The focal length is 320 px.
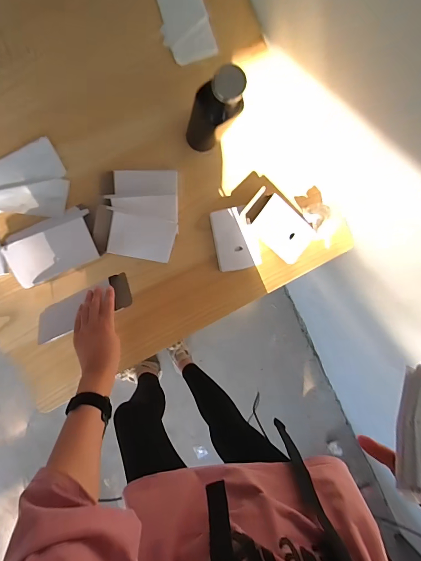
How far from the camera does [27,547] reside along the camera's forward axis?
0.852 ft

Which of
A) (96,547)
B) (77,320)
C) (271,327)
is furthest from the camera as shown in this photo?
(271,327)

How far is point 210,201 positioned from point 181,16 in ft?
1.190

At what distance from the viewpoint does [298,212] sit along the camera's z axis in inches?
28.78

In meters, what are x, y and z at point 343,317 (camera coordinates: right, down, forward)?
(0.411, 0.118, 1.089)

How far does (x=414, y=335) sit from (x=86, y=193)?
2.574 feet

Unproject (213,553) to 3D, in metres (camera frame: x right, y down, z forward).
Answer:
(0.001, 0.368, 0.437)

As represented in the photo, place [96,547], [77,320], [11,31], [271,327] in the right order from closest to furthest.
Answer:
[96,547], [77,320], [11,31], [271,327]

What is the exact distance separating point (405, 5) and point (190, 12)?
0.367 m

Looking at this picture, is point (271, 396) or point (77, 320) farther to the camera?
point (271, 396)

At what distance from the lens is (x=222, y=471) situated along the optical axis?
1.992ft

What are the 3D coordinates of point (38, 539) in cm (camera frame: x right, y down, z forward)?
(-15.0, 22.6, 26.4)

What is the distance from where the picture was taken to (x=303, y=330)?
1.419 m

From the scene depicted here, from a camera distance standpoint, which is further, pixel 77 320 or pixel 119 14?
pixel 119 14

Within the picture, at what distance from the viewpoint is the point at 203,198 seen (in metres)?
0.685

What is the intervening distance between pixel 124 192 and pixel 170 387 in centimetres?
102.5

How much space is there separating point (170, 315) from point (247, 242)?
23.2cm

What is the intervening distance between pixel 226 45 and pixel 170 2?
135 millimetres

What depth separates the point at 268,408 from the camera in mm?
1445

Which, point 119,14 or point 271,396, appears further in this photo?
point 271,396

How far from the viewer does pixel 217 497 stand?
0.518 meters

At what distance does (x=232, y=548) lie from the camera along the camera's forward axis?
17.09 inches

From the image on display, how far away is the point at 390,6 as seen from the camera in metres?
0.543
